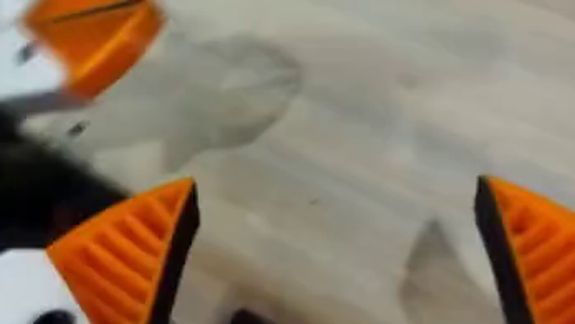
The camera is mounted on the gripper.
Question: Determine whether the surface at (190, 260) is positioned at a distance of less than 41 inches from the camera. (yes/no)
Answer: yes

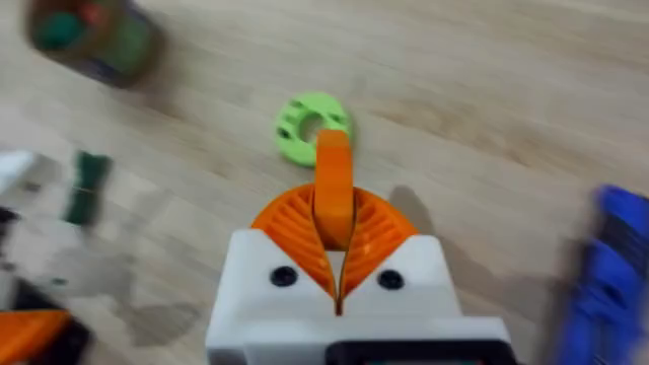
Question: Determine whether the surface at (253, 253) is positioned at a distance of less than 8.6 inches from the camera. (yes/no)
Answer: yes

